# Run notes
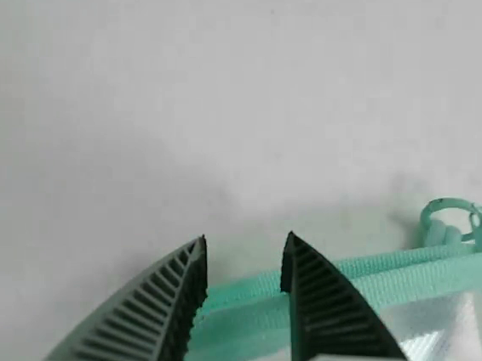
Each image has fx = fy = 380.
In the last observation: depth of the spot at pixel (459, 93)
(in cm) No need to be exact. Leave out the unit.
19

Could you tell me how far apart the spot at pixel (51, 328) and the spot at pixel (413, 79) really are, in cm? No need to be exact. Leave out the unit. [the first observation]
19

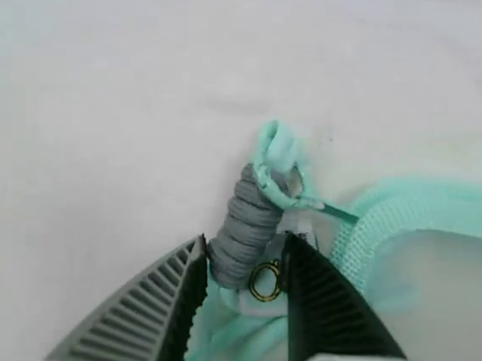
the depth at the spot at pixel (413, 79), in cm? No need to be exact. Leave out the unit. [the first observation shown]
18

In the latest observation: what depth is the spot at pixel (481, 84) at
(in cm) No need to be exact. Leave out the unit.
12

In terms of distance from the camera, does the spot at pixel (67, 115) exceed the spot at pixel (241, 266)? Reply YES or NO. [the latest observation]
YES

